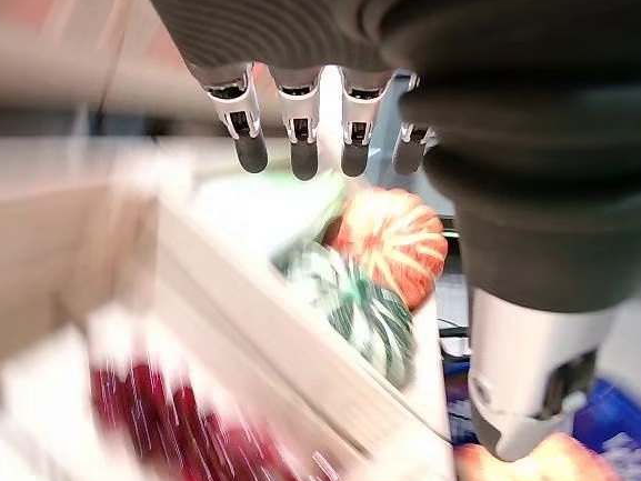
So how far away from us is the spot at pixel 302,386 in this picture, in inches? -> It's 12.9 inches away.
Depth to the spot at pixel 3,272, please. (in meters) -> It's 0.271 meters away.
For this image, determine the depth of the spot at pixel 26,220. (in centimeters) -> Close to 26.2 centimeters.
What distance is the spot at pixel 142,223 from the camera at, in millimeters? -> 344 millimeters, roughly.
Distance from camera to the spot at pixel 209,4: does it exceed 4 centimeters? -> yes
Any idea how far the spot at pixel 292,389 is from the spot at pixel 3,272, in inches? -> It comes to 10.0 inches.
